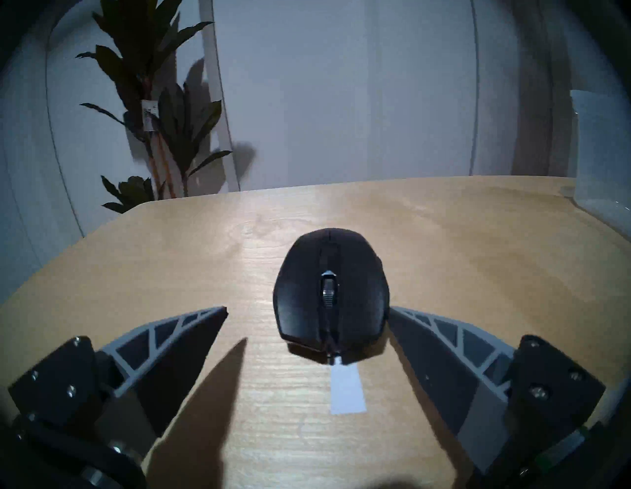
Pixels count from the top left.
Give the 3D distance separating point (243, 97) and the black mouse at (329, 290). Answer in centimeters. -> 142.7cm
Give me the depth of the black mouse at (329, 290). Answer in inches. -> 4.6in
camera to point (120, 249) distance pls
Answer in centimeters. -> 25.4cm
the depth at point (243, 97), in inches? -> 47.7in
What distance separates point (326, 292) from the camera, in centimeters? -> 11.6cm
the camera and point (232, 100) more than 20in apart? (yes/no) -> yes
